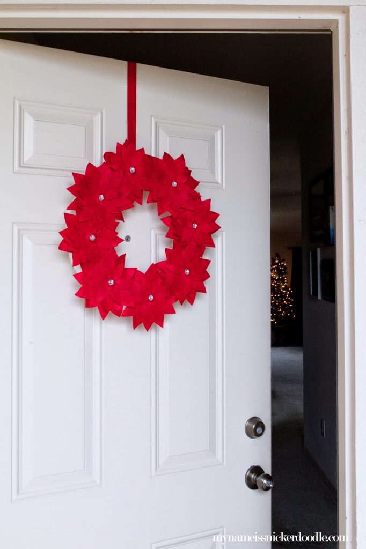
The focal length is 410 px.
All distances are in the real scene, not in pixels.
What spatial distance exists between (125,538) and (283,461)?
2.49 meters

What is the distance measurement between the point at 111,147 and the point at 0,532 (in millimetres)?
900

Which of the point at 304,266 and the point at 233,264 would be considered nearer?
the point at 233,264

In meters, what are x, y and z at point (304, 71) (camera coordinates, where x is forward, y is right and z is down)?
(2.43, 0.71, -1.20)

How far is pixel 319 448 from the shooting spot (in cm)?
299

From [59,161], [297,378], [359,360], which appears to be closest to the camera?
[359,360]

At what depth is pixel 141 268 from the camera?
1.01 meters

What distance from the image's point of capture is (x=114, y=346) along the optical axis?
0.99 metres

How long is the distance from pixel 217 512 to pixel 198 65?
210 centimetres

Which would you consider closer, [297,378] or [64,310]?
[64,310]

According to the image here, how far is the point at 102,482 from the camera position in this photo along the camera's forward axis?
977mm

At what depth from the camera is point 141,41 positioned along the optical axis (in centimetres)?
196

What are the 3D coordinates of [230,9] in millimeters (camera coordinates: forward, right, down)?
(793, 91, -509)

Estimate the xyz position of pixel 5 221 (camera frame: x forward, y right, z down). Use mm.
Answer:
(915, -394, -118)

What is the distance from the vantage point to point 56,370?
0.95 m

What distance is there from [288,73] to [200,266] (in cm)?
195

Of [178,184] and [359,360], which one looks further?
[178,184]

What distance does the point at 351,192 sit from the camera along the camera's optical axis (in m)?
0.80

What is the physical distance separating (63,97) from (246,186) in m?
0.51

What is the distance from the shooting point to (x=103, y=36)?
1.87 meters

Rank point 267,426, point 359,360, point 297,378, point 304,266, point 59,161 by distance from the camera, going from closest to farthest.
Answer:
1. point 359,360
2. point 59,161
3. point 267,426
4. point 304,266
5. point 297,378

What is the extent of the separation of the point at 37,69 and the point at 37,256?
1.39 feet

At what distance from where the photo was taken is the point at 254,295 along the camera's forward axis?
1.14 metres
